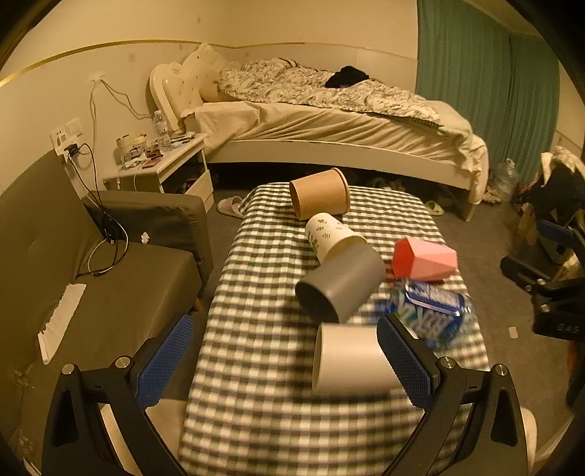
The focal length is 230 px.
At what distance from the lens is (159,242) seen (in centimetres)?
68.8

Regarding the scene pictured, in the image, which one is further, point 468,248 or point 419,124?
point 468,248

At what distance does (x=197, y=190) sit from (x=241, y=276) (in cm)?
100.4

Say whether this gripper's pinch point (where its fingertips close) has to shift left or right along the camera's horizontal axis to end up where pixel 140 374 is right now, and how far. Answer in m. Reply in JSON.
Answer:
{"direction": "left", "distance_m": 0.051}

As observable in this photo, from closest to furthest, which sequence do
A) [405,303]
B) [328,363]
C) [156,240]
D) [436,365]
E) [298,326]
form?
1. [436,365]
2. [328,363]
3. [405,303]
4. [298,326]
5. [156,240]

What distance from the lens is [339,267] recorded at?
0.244 meters

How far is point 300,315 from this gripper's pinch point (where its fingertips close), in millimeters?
153

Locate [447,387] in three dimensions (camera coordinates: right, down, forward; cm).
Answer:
(5.6, 4.7, 5.1)

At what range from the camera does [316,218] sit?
330 millimetres

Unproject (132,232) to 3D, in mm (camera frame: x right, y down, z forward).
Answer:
(-547, -67, 681)

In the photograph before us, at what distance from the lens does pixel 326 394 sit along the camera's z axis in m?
0.177

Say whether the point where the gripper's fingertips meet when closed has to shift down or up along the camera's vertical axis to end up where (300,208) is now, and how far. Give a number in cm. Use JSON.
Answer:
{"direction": "up", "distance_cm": 10.4}

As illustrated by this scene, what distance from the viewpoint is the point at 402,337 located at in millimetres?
87

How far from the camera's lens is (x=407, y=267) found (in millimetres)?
279

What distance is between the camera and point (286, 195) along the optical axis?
0.470 metres

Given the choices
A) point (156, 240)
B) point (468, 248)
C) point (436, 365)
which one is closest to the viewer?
point (436, 365)

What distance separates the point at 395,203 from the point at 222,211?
1053mm

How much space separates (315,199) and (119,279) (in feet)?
2.074

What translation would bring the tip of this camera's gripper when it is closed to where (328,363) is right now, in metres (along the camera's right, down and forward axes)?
(0.038, 0.060, 0.039)

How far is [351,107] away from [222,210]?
0.950 metres

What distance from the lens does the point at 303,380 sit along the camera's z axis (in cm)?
21.7

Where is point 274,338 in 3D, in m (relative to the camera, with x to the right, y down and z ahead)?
(-0.011, 0.104, 0.254)

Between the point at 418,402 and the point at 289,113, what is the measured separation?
1.271 m

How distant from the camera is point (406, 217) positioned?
16.42 inches

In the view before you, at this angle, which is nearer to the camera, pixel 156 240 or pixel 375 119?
pixel 156 240

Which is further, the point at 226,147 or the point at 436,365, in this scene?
the point at 226,147

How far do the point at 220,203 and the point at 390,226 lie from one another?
3.720 feet
